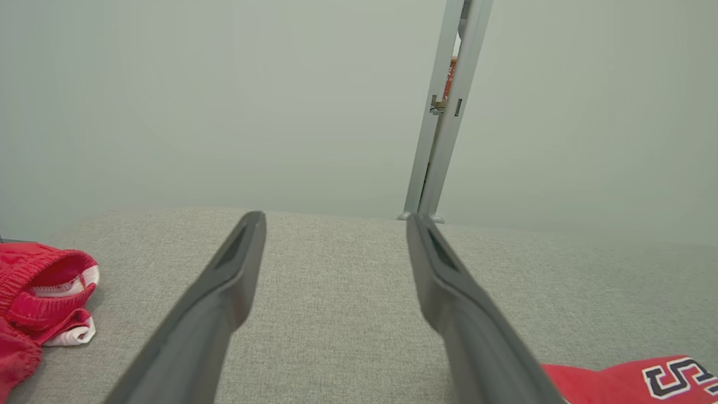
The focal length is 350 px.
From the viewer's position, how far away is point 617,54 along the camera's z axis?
0.718m

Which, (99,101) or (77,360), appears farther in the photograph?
(99,101)

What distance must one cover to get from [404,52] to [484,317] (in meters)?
0.684

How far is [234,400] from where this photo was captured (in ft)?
0.714

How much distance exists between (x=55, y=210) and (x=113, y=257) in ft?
2.021

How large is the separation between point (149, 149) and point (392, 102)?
52.1 centimetres

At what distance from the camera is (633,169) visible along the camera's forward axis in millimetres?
829

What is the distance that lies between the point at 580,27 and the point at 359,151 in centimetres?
47.4

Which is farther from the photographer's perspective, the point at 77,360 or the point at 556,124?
the point at 556,124

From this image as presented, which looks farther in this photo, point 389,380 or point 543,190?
point 543,190

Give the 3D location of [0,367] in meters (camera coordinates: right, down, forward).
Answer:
(-0.206, 0.096, 0.173)

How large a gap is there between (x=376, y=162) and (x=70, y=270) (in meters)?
0.590

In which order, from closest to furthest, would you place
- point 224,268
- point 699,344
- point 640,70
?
point 224,268 → point 699,344 → point 640,70

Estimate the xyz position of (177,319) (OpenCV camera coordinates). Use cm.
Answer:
(-3.6, 2.3, 6.6)

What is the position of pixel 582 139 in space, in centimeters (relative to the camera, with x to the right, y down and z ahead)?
(47.3, -13.4, 78.7)

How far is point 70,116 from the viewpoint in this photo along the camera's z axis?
66.1 centimetres

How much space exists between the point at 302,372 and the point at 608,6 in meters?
0.821

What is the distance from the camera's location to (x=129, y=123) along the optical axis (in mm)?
679

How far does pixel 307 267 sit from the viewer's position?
0.354 m

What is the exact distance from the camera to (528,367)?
2.54 inches

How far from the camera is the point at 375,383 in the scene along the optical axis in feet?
0.807

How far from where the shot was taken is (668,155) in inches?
32.39

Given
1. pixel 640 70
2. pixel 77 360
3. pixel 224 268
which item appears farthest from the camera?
pixel 640 70
